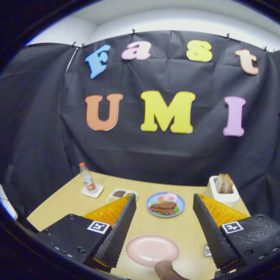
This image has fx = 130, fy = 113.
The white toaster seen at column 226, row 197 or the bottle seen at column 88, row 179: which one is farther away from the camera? The bottle
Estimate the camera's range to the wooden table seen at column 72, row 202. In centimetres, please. 54.8cm
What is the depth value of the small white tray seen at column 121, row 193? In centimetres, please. 65.7cm
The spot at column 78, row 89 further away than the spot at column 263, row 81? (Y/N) Y
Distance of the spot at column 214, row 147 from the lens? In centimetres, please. 73.5cm
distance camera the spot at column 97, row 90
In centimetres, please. 87.5cm
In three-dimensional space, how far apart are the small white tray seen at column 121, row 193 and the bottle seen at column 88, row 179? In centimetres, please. 21.4cm
